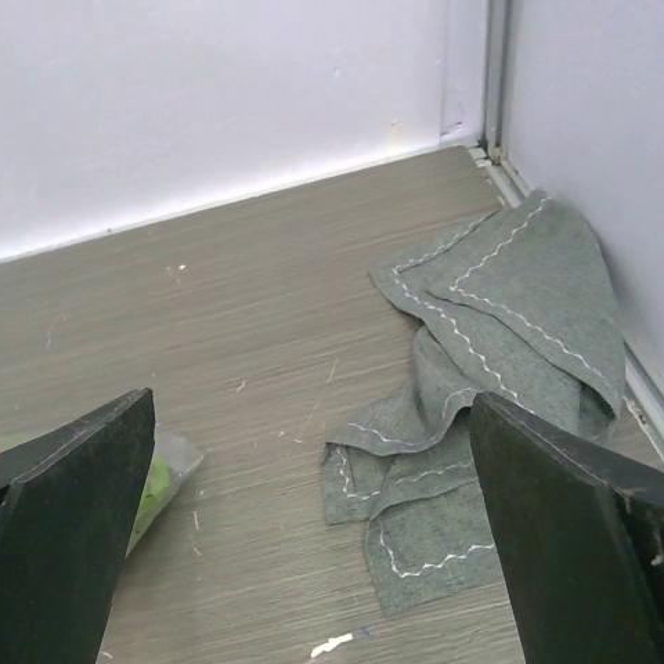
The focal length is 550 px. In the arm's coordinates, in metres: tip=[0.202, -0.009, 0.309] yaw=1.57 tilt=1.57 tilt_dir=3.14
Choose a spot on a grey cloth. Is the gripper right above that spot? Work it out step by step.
Grey cloth: at (511, 293)
Going straight down, the gripper lands at: (395, 637)
Error right in the picture ≈ 0.142 m
Error up in the picture ≈ 0.292 m
Picture right, in the arm's axes = (cos(yaw), sin(yaw)) = (cos(1.57), sin(1.57)) = (0.001, 1.000)
Picture up, in the arm's axes = (-sin(yaw), cos(yaw)) = (-1.000, 0.001)
Move = error right × picture right + error up × picture up = 0.142 × (0.001, 1.000) + 0.292 × (-1.000, 0.001) = (-0.292, 0.142) m
New position = tip + move = (0.202, -0.009) + (-0.292, 0.142) = (-0.090, 0.133) m
Length of the move = √((-0.292)² + 0.142²) = 0.325 m
Lined up (within 0.02 m)? 0.325 ≥ 0.02, so no
